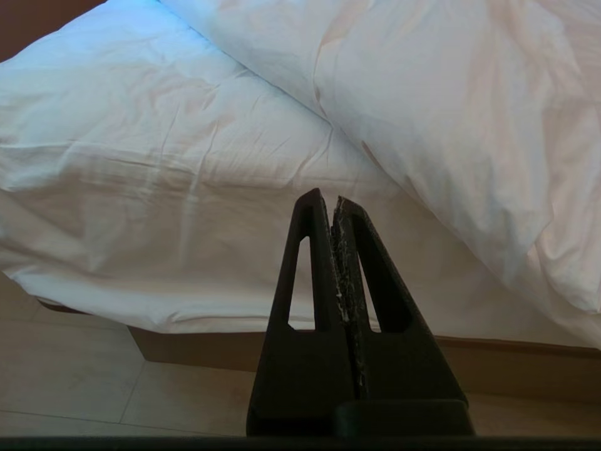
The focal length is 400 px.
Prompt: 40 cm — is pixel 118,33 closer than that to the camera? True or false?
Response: False

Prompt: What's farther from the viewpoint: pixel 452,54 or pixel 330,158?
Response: Pixel 330,158 lies farther out.

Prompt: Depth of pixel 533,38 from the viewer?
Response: It's about 40.4 cm away.

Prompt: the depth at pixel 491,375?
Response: Roughly 67.5 cm from the viewpoint.

